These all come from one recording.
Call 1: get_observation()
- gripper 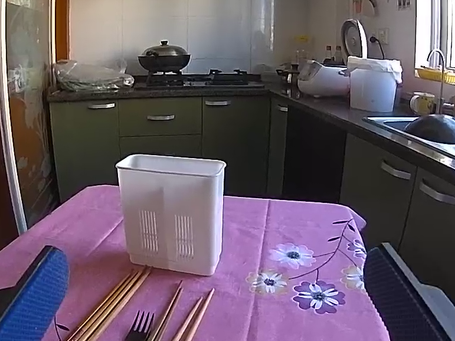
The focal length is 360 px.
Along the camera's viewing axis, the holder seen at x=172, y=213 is 47.9 cm out.
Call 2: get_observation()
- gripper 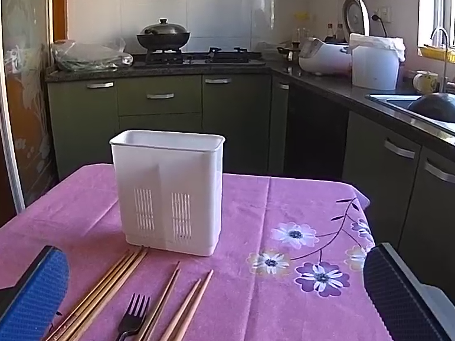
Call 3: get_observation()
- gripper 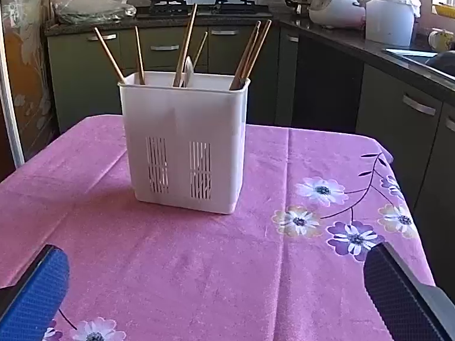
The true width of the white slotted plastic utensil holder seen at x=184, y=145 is 13.9 cm.
